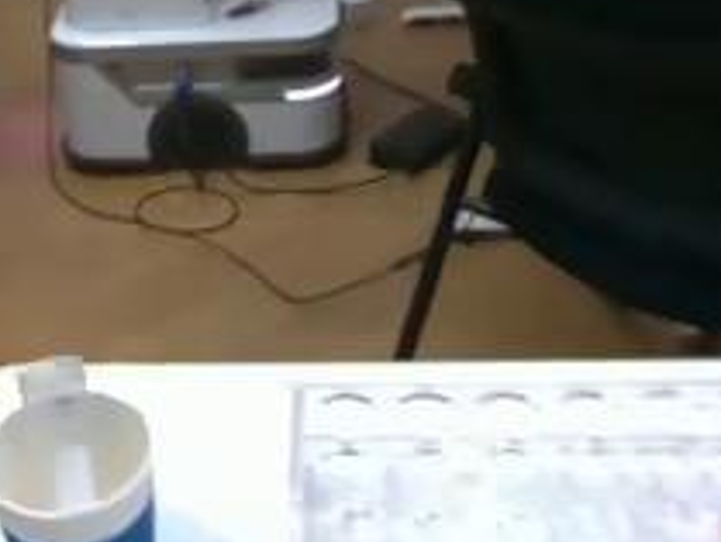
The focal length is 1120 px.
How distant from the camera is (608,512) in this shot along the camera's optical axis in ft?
1.761

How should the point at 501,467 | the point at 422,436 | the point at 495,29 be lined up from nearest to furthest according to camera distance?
the point at 422,436 < the point at 501,467 < the point at 495,29

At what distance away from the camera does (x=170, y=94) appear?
6.958ft

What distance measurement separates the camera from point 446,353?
71.65 inches

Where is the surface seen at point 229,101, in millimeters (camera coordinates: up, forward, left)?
(330, 2144, 258)

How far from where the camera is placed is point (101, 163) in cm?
222.1

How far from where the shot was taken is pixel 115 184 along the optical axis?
219.7 cm

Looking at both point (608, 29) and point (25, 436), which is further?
point (608, 29)

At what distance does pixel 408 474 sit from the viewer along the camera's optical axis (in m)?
0.496

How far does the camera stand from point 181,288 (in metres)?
1.928

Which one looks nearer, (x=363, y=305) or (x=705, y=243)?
(x=705, y=243)

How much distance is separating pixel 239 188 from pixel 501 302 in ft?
1.888

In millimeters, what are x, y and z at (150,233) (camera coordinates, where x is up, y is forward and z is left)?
(71, 2057, 396)

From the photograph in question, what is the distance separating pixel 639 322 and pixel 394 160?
0.595 metres

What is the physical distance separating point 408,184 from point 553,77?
1.034 metres

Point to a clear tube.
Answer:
(50, 391)

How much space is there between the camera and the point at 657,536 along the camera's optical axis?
1.756ft

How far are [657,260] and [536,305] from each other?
719mm
